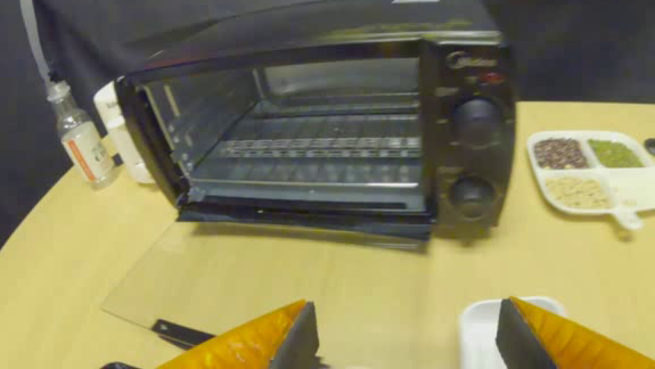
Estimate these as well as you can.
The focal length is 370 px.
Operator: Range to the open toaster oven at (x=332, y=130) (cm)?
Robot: 44.4 centimetres
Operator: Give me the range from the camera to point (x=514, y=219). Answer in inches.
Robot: 12.8 inches
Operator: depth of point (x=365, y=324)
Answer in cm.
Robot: 26.6 centimetres
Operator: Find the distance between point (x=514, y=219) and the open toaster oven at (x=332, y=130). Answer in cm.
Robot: 24.2 centimetres
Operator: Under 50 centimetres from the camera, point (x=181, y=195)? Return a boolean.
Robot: True
